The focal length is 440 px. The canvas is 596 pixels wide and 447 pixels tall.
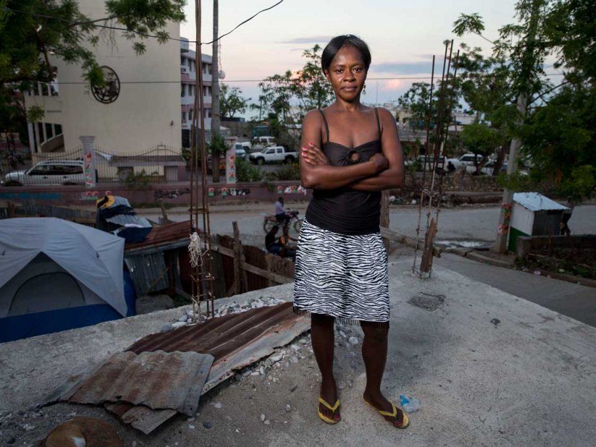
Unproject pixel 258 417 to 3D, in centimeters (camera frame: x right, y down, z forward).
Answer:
(-21, 100, 229)

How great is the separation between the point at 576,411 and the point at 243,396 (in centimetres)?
186

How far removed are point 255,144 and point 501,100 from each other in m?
25.6

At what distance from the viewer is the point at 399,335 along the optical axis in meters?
3.29

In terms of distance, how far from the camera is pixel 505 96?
9330 mm

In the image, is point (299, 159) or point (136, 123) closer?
point (299, 159)

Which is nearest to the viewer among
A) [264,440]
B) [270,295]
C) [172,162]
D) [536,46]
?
[264,440]

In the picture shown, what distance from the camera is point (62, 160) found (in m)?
16.6

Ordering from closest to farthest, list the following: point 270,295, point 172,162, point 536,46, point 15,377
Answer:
point 15,377
point 270,295
point 536,46
point 172,162

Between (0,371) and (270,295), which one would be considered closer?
(0,371)

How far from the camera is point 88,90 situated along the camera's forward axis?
18919mm

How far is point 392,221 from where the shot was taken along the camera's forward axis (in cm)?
1558

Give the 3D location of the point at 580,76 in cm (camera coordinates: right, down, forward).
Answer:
(517, -270, 824)

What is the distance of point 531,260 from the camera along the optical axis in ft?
34.0

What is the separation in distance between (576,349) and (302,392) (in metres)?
2.07

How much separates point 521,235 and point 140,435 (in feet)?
38.2

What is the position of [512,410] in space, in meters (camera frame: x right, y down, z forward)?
(1.18, 1.04, 2.48)

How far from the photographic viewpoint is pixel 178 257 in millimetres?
8950

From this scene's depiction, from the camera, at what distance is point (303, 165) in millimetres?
2093

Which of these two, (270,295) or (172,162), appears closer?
(270,295)

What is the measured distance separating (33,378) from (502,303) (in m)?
3.63

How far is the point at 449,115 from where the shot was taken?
6.20m

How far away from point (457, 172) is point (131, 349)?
20503 millimetres
